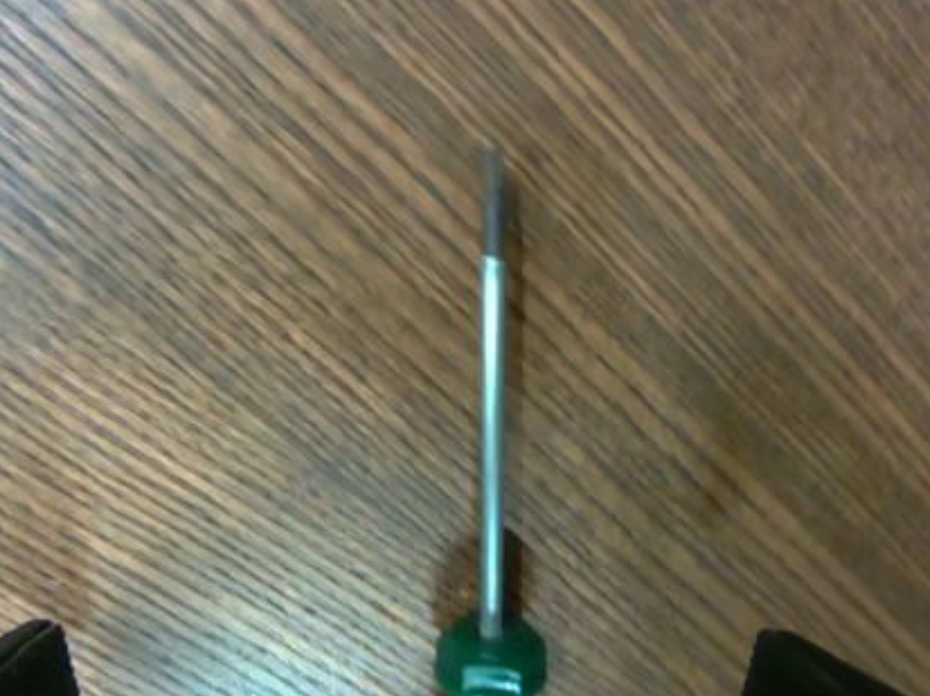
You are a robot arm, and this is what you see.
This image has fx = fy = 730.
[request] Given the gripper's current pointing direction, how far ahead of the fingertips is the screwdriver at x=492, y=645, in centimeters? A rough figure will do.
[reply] Estimated 1 centimeter.
